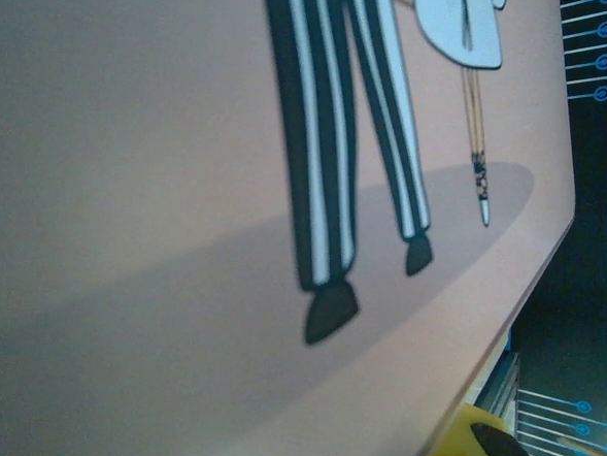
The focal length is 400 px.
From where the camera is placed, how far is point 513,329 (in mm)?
596

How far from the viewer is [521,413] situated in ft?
2.001

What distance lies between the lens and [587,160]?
49.9 centimetres

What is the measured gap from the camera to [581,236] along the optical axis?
1.703 feet

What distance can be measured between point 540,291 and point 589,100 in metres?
0.261

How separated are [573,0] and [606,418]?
551mm

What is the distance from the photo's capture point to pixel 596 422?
548 mm

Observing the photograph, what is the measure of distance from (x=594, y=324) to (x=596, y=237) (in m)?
0.120

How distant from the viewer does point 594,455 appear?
1.828 feet

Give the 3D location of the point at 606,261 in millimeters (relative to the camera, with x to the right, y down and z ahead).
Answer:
(393, 43, 507)

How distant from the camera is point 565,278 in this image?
54.0 centimetres

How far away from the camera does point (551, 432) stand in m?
0.588

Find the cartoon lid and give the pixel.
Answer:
[190,136]

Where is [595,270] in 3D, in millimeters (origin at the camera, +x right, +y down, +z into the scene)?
(385, 57, 516)
